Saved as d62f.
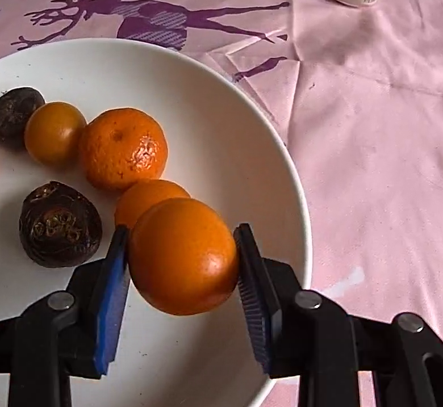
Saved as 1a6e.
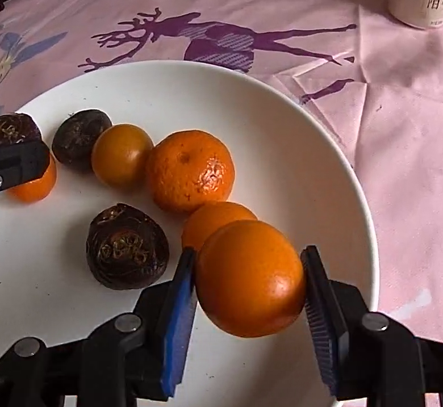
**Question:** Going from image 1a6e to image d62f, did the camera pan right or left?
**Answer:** right

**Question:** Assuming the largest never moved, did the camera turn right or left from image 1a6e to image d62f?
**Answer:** right

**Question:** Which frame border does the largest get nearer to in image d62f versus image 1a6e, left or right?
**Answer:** left

